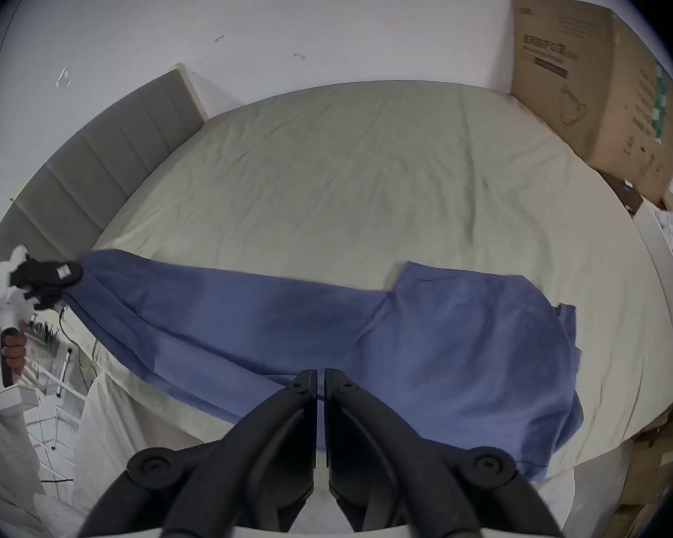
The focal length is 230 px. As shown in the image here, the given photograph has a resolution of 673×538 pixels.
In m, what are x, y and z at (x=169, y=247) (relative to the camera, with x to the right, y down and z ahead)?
(-0.302, -0.043, 0.349)

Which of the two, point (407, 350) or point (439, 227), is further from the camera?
point (439, 227)

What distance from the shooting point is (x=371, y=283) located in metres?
0.246

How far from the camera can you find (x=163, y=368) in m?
0.201

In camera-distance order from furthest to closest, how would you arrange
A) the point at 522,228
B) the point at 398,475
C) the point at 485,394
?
the point at 522,228, the point at 485,394, the point at 398,475

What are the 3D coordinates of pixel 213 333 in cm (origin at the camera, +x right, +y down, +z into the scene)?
(-13.9, 7.3, 23.4)

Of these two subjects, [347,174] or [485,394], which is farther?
[347,174]

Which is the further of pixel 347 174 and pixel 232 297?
pixel 347 174

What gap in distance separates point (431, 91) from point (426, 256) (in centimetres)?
72.7

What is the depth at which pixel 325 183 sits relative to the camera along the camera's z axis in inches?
14.18

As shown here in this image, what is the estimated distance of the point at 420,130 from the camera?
431 mm

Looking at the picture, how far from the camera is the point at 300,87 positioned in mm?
844

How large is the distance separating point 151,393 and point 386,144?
0.556 m

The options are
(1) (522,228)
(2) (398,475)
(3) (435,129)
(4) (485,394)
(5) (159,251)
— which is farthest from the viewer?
(3) (435,129)

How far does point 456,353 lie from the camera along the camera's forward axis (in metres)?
0.184

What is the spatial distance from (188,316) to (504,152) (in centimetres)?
61.8

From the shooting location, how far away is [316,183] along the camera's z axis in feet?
1.195

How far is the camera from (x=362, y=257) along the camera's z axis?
0.873 feet

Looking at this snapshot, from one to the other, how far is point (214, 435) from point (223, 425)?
0.057 ft

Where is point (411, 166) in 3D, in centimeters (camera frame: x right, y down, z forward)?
(12.8, -17.2, 35.4)

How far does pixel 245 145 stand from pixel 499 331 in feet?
2.159

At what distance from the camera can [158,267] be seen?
12.13 inches

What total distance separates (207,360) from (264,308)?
8.4 cm
